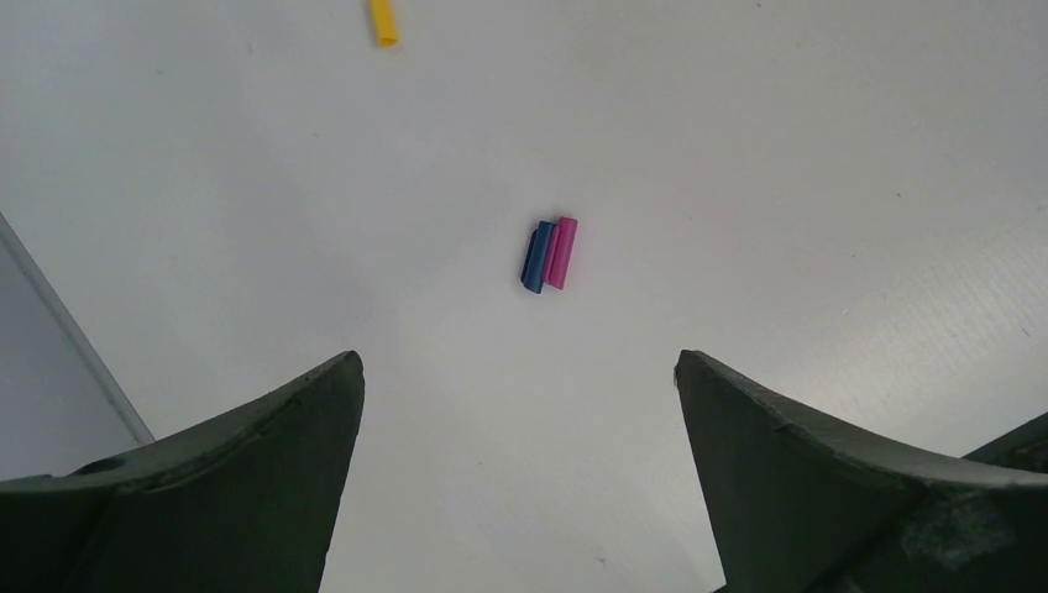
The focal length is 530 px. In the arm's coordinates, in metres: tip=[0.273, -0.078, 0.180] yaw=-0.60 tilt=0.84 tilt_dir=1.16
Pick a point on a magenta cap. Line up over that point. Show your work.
Magenta cap: at (565, 237)
Going straight down, the gripper lands at: (581, 310)
Offset right in the picture ≈ -0.009 m
Offset up in the picture ≈ 0.043 m
Picture right, in the arm's axes = (cos(yaw), sin(yaw)) = (cos(-0.60), sin(-0.60)) = (0.825, -0.565)
Picture up, in the arm's axes = (-sin(yaw), cos(yaw)) = (0.565, 0.825)
Move = offset right × picture right + offset up × picture up = -0.009 × (0.825, -0.565) + 0.043 × (0.565, 0.825) = (0.017, 0.041) m
Target = tip + move = (0.273, -0.078) + (0.017, 0.041) = (0.290, -0.037) m
Length of the move = √(0.017² + 0.041²) = 0.044 m
Lined up before the move (within 0.02 m)? 0.044 ≥ 0.02, so no
